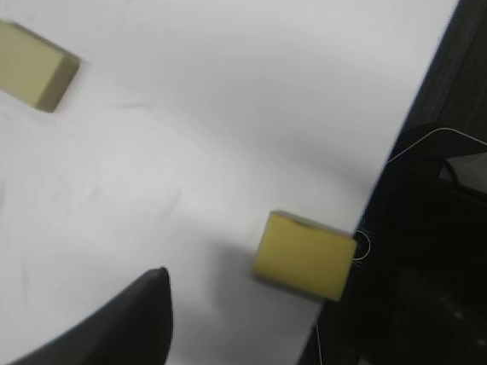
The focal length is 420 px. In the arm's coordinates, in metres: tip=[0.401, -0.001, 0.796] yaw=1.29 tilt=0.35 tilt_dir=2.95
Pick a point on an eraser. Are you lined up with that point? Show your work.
Eraser: at (305, 256)
Going straight down, the gripper lands at: (281, 280)
Error right in the picture ~ 0.008 m
Error up in the picture ~ 0.009 m
Picture right, in the arm's axes = (cos(yaw), sin(yaw)) = (cos(1.29), sin(1.29)) = (0.277, 0.961)
Picture up, in the arm's axes = (-sin(yaw), cos(yaw)) = (-0.961, 0.277)
Move = error right * picture right + error up * picture up = 0.008 * (0.277, 0.961) + 0.009 * (-0.961, 0.277) = (-0.006, 0.010) m
Goal = tip + move = (0.401, -0.001) + (-0.006, 0.010) = (0.395, 0.009) m
Length of the move = sqrt((-0.006)**2 + 0.010**2) = 0.012 m
Lined up (within 0.02 m)? 0.012 < 0.02, so yes
